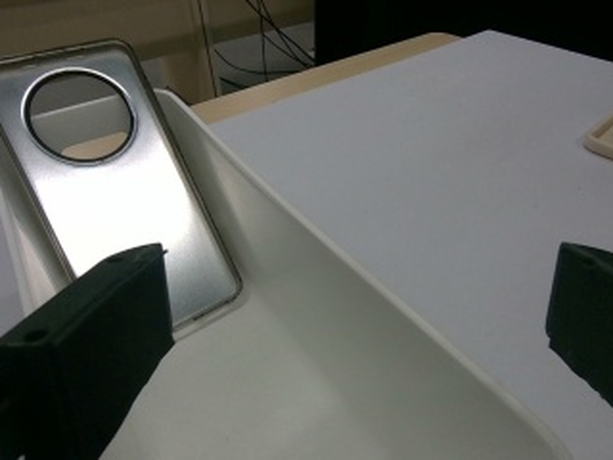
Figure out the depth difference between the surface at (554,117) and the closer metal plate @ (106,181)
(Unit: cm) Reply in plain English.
The depth offset of the surface at (554,117) relative to the metal plate @ (106,181) is 18 centimetres.
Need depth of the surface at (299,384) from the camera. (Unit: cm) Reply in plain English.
The camera sees the surface at (299,384) at a depth of 21 centimetres.
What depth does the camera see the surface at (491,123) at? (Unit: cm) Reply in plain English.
In camera coordinates, the surface at (491,123) has a depth of 41 centimetres.
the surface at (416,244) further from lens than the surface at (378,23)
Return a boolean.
False
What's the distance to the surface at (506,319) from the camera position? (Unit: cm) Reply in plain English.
Along the camera's viewing axis, the surface at (506,319) is 23 centimetres out.
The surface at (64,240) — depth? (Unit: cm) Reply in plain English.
The depth of the surface at (64,240) is 22 centimetres.
